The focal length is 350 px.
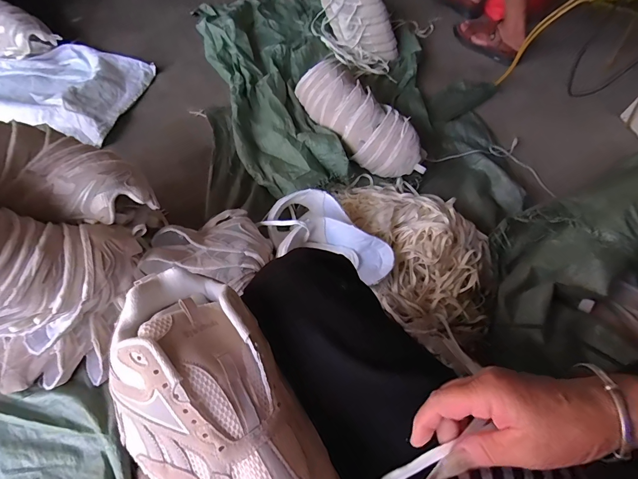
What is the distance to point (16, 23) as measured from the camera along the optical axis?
102.6cm

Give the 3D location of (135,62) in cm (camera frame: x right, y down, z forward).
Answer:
(-57.9, -55.9, 111.5)

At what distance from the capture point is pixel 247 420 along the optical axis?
267 millimetres

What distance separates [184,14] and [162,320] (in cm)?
142.1

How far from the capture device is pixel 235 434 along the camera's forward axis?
26.2cm

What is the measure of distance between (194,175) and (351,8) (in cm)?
77.4

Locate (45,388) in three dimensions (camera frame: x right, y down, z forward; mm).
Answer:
(-500, 272, 645)

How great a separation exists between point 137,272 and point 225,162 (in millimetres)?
428

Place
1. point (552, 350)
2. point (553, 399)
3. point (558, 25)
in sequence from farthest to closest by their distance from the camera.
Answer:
point (558, 25) > point (552, 350) > point (553, 399)

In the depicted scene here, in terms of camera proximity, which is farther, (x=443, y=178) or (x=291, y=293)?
(x=443, y=178)

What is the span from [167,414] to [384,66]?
48.69 inches

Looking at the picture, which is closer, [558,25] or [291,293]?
[291,293]

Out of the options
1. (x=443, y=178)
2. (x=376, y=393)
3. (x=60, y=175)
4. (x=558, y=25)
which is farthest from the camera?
(x=558, y=25)

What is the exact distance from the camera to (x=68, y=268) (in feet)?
1.70

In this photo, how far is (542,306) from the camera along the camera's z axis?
0.49 meters

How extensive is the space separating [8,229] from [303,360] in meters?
0.47

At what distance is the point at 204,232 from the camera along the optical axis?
68.2cm

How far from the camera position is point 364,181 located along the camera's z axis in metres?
0.94

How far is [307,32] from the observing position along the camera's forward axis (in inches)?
50.49

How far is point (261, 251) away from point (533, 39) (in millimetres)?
1179

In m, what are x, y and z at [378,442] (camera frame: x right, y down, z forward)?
(0.051, 0.175, 0.305)

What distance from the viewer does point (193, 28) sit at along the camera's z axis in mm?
1271

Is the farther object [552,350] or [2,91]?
[2,91]
